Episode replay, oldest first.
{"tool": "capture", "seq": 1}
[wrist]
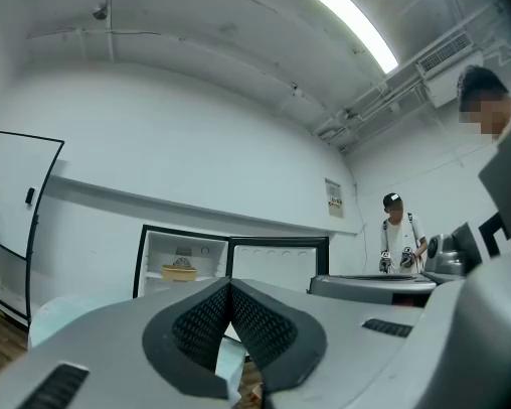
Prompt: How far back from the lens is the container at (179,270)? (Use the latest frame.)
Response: The container at (179,270) sits about 0.59 meters away.

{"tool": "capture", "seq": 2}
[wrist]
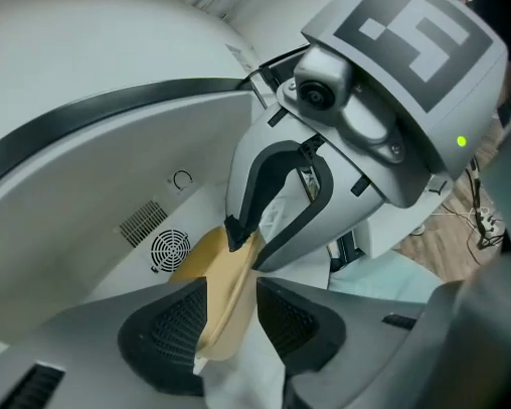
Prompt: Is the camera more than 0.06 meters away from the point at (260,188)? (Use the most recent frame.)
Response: yes

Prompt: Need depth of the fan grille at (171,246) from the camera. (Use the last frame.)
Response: About 0.25 meters from the camera.

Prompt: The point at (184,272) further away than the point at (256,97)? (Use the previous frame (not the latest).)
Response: no

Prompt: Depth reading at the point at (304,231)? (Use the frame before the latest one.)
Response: I'd say 1.81 meters.

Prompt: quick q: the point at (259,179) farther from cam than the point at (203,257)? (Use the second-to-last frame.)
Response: yes

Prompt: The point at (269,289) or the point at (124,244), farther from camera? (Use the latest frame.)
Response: The point at (124,244) lies farther out.

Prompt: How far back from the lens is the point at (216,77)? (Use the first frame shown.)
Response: Around 1.46 meters.

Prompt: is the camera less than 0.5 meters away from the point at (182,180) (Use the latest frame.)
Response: yes

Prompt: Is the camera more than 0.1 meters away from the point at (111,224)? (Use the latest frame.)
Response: yes

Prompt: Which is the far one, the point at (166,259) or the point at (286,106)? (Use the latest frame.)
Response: That would be the point at (166,259).

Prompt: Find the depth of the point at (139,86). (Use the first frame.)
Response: Maybe 1.04 meters.

